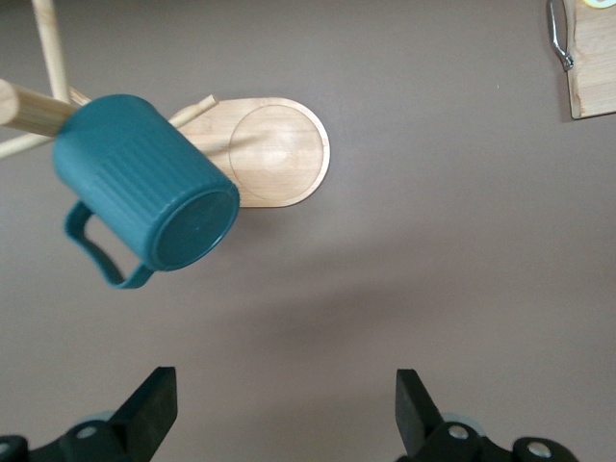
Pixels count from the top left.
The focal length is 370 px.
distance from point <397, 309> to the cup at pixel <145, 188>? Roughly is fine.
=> 378 mm
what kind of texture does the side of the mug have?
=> it has thin raised ridges running along its side.
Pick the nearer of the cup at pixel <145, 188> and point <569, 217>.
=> the cup at pixel <145, 188>
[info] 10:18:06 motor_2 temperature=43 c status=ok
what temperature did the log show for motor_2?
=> 43 c
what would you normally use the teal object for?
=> drinking hot drinks
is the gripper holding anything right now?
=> no, its two black fingers are open and empty.
